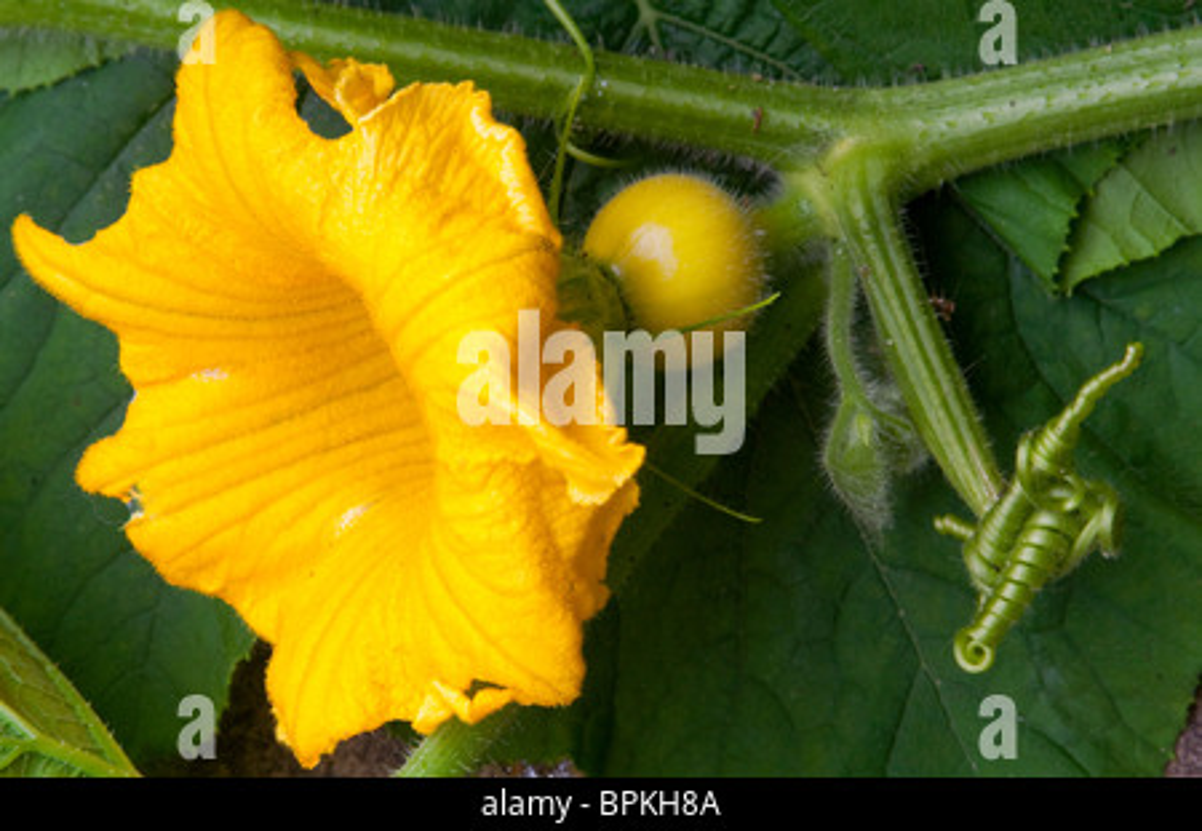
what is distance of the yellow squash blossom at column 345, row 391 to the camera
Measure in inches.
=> about 15.4 in
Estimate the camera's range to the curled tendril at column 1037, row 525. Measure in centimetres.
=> about 37.1 cm
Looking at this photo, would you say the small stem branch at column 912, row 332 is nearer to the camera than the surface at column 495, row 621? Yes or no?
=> no
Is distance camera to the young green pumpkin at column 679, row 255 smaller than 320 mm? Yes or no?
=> no
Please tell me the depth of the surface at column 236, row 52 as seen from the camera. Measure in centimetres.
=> about 35.8 cm
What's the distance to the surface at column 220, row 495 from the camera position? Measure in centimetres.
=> about 38.2 cm
